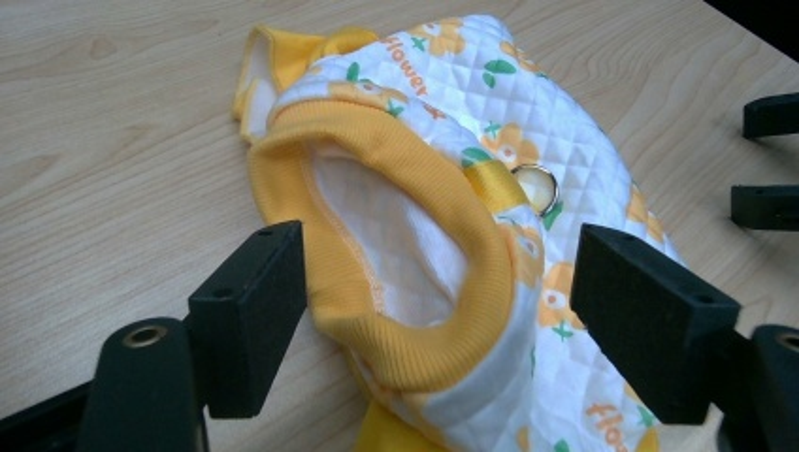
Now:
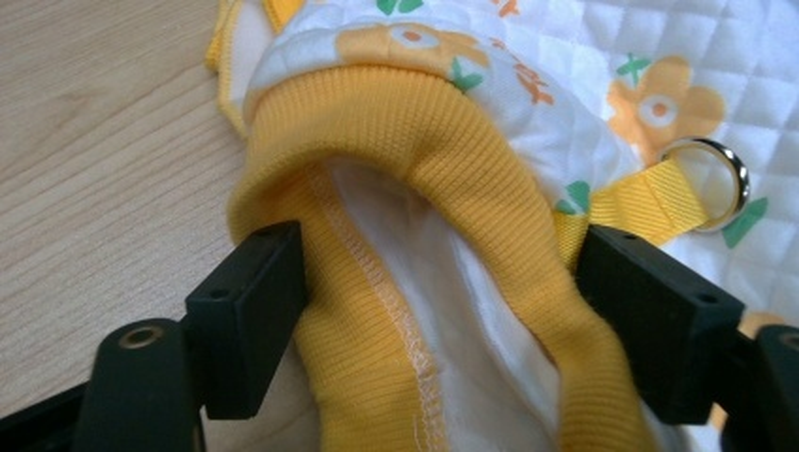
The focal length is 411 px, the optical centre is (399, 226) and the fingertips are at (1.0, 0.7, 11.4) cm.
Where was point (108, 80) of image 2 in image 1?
[161, 119]
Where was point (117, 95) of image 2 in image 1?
[167, 128]
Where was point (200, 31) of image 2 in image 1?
[224, 94]
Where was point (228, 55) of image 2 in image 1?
[249, 107]
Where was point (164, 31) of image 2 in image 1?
[200, 92]
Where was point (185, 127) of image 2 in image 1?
[214, 150]
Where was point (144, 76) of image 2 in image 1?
[185, 118]
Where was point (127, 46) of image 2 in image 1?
[174, 99]
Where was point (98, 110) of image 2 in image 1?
[153, 136]
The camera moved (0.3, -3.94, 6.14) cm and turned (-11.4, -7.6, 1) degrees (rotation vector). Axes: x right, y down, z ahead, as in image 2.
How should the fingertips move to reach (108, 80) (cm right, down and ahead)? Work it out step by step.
Match in image 1: (161, 119)
Lens distortion: small
With the camera's turn undone = (161, 119) rotated by (11.4, 7.6, -1) degrees = (213, 40)
Disparity in x = 213 - 108 = 105 px
Pixels from centre = 213 - 399 = -186 px
Depth = (focal length * move right - pixels from centre * move ahead) / disparity = (411 * 0.3 - (-186) * 6.14) / 105 = (123.3 - (-1142.04)) / 105 = 1265.34 / 105 = 12.1 cm
Right of the camera = (x - centre x) * depth / focal length = (108 - 399) * 12.1 / 411 = -8.6 cm
Down from the camera = (y - centre y) * depth / focal length = (80 - 226) * 12.1 / 411 = -4.3 cm
Offset = (right, down, depth) - fingertips = (-8.6, -4.3, 12.1) - (1.0, 0.7, 11.4) = (-9.6, -5.0, 0.7) cm
Between the fingers? no
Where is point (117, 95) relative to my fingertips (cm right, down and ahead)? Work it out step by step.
Match in image 1: (167, 128)
Lens distortion: small
With the camera's turn undone = (167, 128) rotated by (11.4, 7.6, -1) degrees = (219, 49)
Disparity in x = 219 - 117 = 102 px
Pixels from centre = 219 - 399 = -180 px
Depth = (focal length * move right - pixels from centre * move ahead) / disparity = (411 * 0.3 - (-180) * 6.14) / 102 = (123.3 - (-1105.2)) / 102 = 1228.5 / 102 = 12.0 cm
Right of the camera = (x - centre x) * depth / focal length = (117 - 399) * 12.0 / 411 = -8.2 cm
Down from the camera = (y - centre y) * depth / focal length = (95 - 226) * 12.0 / 411 = -3.8 cm
Offset = (right, down, depth) - fingertips = (-8.2, -3.8, 12.0) - (1.0, 0.7, 11.4) = (-9.2, -4.5, 0.6) cm
Between the fingers? no
